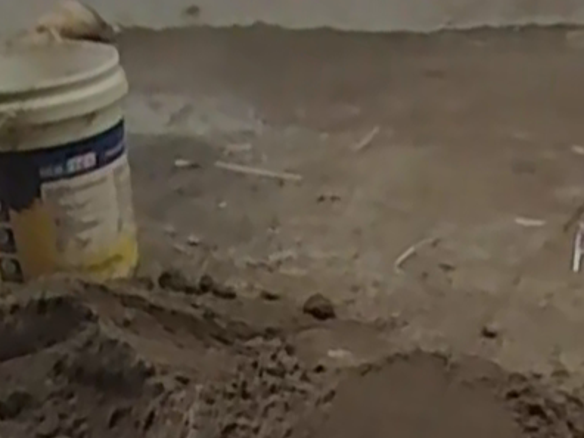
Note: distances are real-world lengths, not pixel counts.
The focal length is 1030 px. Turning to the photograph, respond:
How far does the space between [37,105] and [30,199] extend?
15.0 cm

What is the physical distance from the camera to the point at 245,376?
40.20 inches

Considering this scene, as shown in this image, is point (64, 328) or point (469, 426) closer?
point (469, 426)

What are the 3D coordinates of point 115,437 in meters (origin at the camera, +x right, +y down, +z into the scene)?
(-0.224, 0.278, 1.313)

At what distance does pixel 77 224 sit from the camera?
5.613 feet

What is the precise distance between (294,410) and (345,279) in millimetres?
827

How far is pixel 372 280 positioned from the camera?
175.5 cm

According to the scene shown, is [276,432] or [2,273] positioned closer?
[276,432]

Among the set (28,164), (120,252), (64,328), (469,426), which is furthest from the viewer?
(120,252)

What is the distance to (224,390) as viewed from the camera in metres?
1.024

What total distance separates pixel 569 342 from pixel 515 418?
0.707 meters

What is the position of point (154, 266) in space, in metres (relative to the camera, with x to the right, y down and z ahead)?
(-0.259, 0.090, 1.960)

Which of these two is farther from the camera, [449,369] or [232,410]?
[232,410]

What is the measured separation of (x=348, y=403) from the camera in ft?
2.901

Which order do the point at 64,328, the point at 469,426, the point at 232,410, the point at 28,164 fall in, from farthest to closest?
the point at 28,164 > the point at 64,328 > the point at 232,410 > the point at 469,426

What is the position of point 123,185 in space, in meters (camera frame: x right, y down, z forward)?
(-0.278, -0.055, 1.728)

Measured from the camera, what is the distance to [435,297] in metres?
1.707

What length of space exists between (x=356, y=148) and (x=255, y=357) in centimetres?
131.8

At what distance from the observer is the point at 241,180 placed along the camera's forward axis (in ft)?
7.260

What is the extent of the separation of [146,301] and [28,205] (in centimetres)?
26.5

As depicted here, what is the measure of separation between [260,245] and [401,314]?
0.385m

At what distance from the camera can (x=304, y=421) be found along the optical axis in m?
0.883

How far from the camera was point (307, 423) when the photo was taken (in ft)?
2.884
